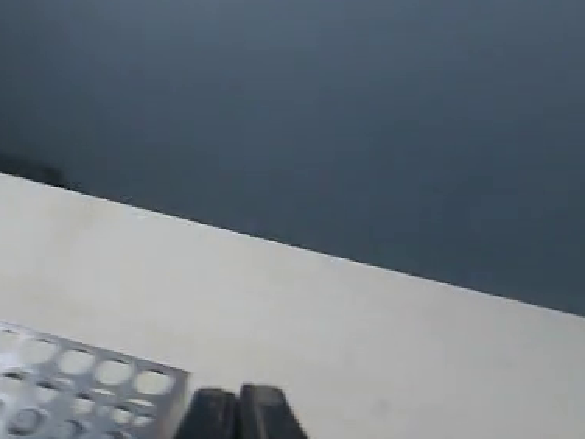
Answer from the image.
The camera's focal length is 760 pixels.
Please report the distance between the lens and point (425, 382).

59.7cm

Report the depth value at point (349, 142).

98.9cm

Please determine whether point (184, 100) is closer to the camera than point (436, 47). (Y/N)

N

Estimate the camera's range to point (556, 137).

90.2cm

